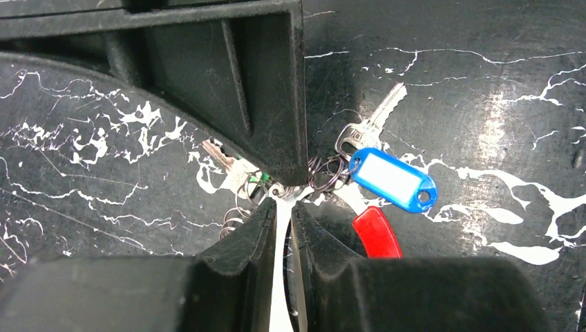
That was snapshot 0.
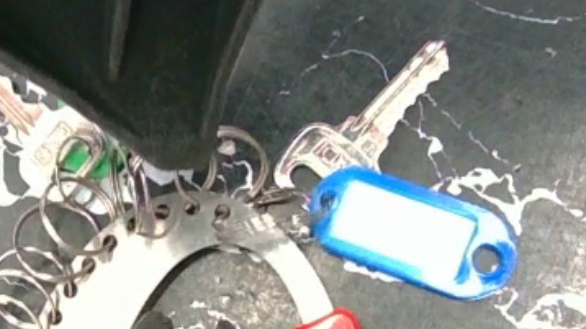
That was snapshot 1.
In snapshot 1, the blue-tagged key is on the right.
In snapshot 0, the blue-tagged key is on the right.
